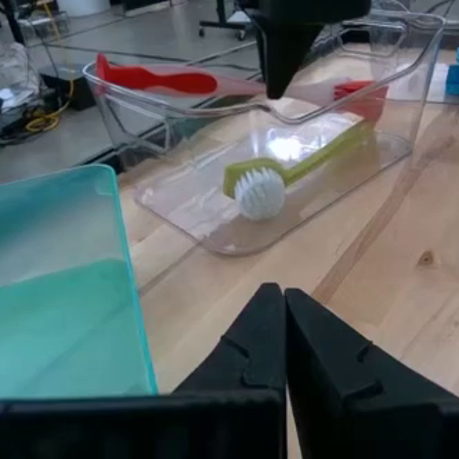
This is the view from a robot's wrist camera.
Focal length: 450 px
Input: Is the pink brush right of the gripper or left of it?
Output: left
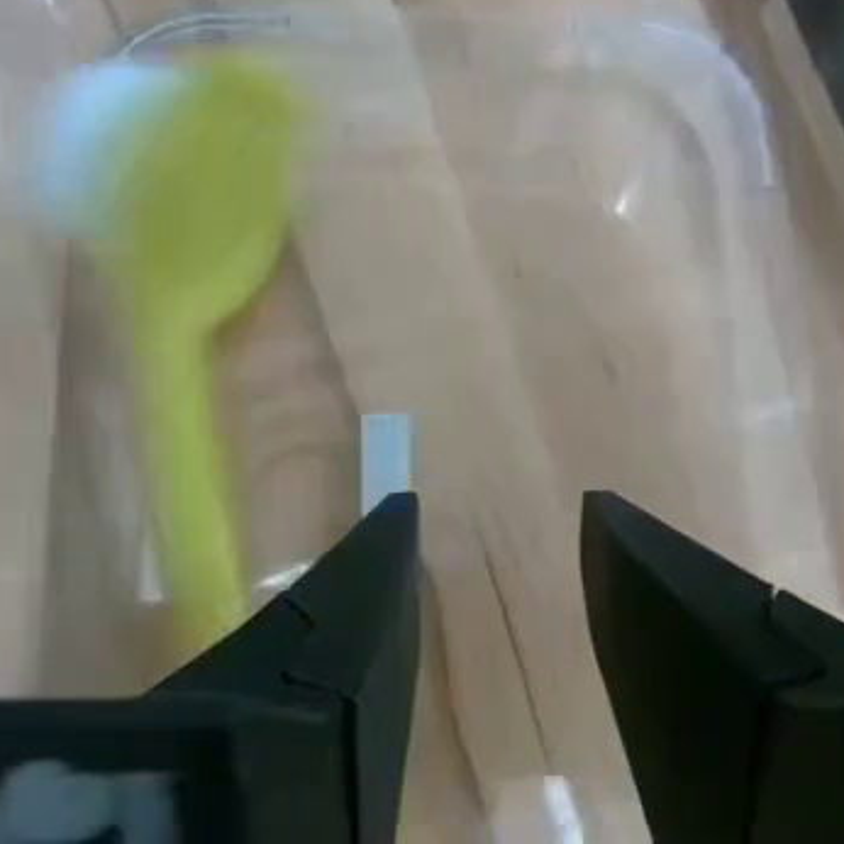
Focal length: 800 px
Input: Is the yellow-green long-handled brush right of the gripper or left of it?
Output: left
